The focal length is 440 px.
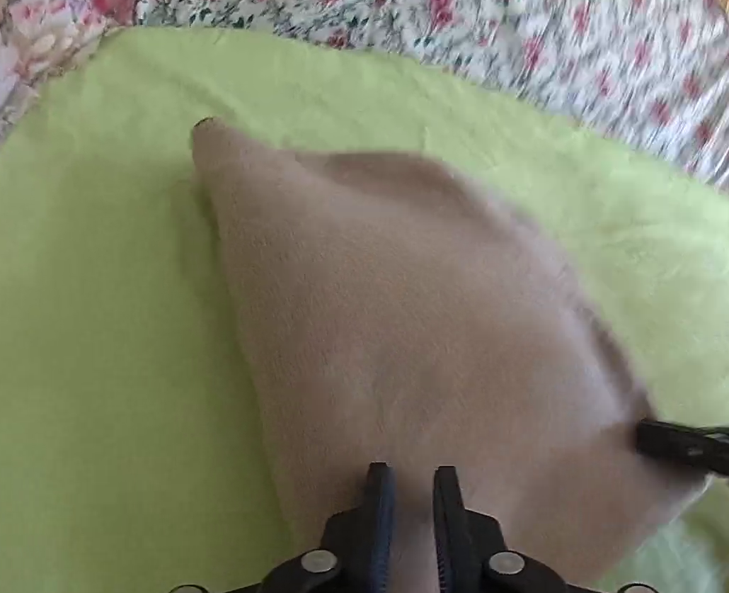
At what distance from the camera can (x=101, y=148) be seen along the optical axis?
0.28 meters

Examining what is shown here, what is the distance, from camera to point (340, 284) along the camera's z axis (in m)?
0.19

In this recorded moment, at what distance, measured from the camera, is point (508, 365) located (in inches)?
7.42

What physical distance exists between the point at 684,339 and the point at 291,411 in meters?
0.38

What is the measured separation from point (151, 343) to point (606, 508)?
23.5cm

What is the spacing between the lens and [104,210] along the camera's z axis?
0.808ft

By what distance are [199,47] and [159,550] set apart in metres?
0.46

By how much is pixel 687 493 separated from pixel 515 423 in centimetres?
13.2

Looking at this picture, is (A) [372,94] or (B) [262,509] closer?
(B) [262,509]

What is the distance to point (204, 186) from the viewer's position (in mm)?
287

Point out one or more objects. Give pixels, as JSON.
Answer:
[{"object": "lime-green bed cover", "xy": [31, 350]}]

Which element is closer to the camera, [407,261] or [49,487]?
[49,487]

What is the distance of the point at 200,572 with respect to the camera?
0.13m

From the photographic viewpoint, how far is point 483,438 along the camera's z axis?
0.16m

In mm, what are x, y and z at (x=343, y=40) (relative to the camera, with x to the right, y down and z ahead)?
(-34, -320, 478)

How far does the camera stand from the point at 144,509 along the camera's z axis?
0.14 m

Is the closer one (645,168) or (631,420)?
(631,420)

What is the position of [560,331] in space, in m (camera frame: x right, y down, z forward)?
(0.105, 0.017, 0.217)
